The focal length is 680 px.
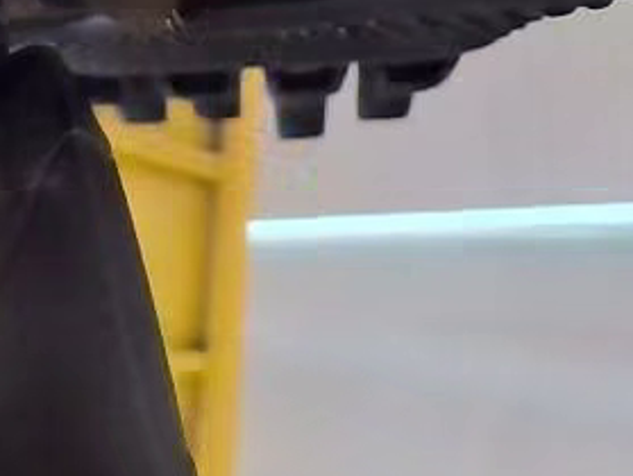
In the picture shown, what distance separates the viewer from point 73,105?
0.070 metres

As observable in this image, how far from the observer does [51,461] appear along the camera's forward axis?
66 millimetres

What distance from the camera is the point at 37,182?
6.1 cm

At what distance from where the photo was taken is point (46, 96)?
68 millimetres

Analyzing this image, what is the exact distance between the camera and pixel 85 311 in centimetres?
6.7

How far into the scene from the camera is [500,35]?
86mm

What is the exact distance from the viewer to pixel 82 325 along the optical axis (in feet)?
0.220

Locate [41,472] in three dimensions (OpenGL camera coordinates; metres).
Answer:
(-0.026, -0.023, -0.065)

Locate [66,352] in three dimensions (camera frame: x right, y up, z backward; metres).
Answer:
(-0.024, -0.011, -0.065)

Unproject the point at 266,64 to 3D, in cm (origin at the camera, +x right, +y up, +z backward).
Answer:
(-0.6, 2.2, -8.5)

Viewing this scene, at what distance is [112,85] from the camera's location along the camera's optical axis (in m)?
0.088

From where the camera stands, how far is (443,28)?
0.080m
